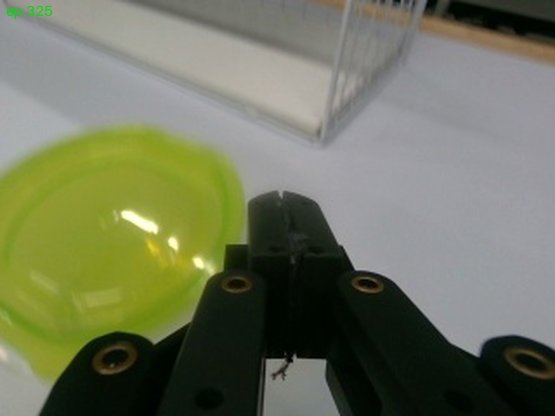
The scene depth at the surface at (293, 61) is 31.6 cm.
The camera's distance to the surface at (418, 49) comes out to 37.4 cm.
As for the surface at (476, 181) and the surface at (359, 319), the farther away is the surface at (476, 181).
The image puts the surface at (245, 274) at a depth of 7.5 cm.
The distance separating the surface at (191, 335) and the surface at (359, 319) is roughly 2.8 cm.
